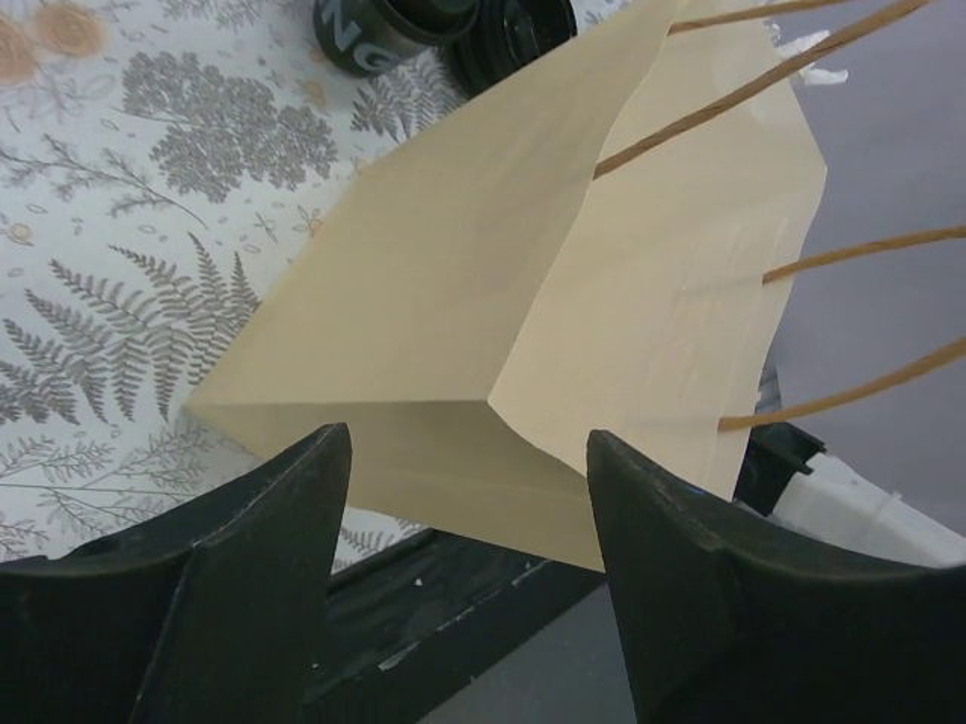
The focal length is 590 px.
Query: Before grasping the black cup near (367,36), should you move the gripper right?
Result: No
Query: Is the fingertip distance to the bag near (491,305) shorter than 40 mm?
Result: No
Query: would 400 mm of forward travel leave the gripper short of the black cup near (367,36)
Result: No
